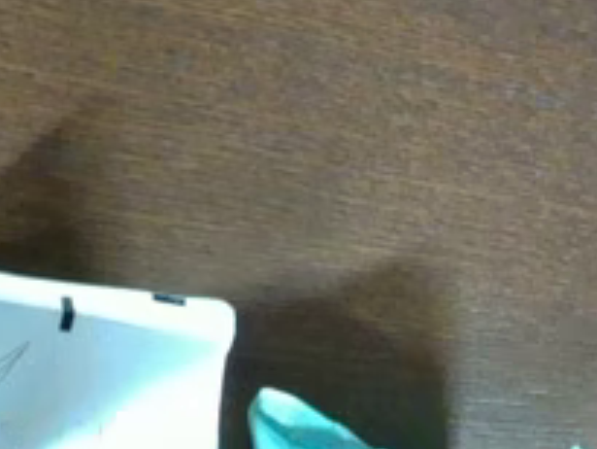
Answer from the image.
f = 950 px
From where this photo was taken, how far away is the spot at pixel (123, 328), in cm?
20.0 cm
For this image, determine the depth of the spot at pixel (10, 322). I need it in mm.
207 mm
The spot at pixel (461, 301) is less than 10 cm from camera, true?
no
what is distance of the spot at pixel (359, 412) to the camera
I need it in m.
0.253 m
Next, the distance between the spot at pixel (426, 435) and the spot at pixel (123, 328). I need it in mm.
98 mm
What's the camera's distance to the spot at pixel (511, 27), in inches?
9.7 in
